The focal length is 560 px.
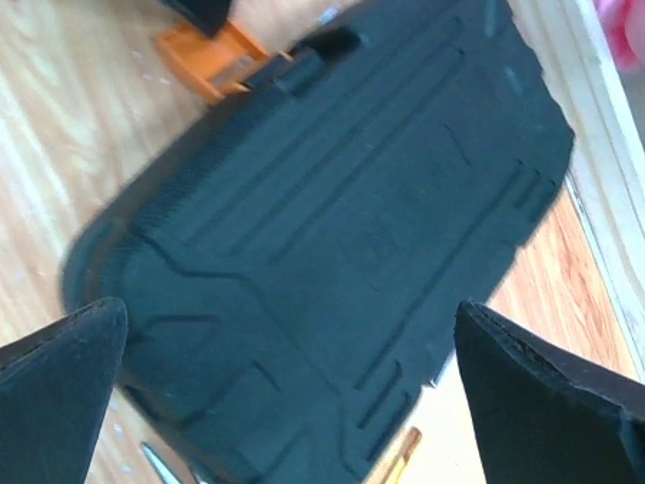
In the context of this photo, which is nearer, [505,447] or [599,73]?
[505,447]

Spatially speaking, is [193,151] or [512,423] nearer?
[512,423]

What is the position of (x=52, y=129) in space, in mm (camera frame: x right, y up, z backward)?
(-105, 44, -214)

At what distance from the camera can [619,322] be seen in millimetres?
446

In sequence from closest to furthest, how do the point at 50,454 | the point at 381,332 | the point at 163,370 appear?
the point at 50,454 → the point at 163,370 → the point at 381,332

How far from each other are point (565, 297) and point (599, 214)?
0.07 metres

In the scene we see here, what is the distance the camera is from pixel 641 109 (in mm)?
471

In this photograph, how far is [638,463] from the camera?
68 millimetres

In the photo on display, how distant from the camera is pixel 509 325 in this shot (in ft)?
0.40

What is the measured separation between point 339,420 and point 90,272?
10.1 cm

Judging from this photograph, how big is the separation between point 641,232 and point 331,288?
29.2 cm

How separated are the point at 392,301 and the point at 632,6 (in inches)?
11.73

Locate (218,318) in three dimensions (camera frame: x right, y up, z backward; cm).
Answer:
(-3.3, -2.4, -17.7)

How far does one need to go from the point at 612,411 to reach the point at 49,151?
208mm

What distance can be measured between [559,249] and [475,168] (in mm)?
188

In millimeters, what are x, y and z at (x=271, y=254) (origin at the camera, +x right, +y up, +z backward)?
(-18, -4, -189)

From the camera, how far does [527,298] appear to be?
1.245 feet

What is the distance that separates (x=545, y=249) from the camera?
0.39m

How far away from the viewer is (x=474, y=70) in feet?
0.84

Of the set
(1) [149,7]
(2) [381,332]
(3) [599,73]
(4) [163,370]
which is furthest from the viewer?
(3) [599,73]

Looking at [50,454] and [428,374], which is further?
[428,374]

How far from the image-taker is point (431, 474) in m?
0.31

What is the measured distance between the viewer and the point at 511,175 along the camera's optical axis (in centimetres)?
26.7
